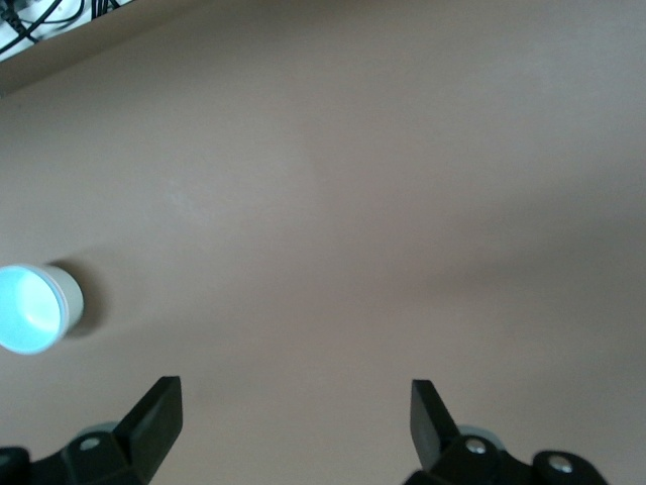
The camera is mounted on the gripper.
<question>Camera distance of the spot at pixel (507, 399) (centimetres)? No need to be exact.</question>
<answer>About 52 centimetres.</answer>
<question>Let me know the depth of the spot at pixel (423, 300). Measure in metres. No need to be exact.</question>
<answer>About 0.52 metres.</answer>
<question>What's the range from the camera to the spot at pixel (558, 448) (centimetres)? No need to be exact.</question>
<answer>About 52 centimetres.</answer>
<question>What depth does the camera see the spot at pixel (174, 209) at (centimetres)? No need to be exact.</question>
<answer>About 54 centimetres.</answer>
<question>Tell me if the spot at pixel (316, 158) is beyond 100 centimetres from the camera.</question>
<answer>No.</answer>
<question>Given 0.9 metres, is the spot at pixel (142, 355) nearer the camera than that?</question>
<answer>Yes.</answer>
